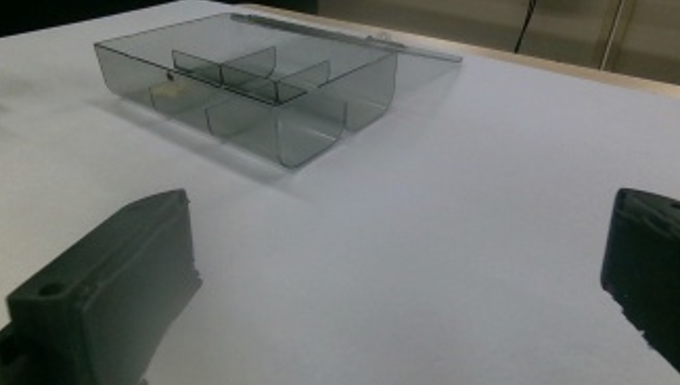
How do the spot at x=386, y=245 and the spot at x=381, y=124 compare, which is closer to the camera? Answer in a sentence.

Of the spot at x=386, y=245 and the spot at x=381, y=124, the shallower in depth is the spot at x=386, y=245.

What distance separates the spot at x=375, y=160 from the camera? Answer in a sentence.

The distance between the lens and the spot at x=375, y=160 is 27 cm.

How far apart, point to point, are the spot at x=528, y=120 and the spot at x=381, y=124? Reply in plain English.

Straight-line distance, the spot at x=528, y=120 to the spot at x=381, y=124: 10 cm.

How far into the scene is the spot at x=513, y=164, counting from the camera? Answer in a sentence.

The distance from the camera to the spot at x=513, y=164 comes out to 27 cm.

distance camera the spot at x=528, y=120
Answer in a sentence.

Along the camera's viewing axis, the spot at x=528, y=120 is 32 cm out.

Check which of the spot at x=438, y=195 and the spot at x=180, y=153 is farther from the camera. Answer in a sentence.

For the spot at x=438, y=195 versus the spot at x=180, y=153, the deeper object is the spot at x=180, y=153.

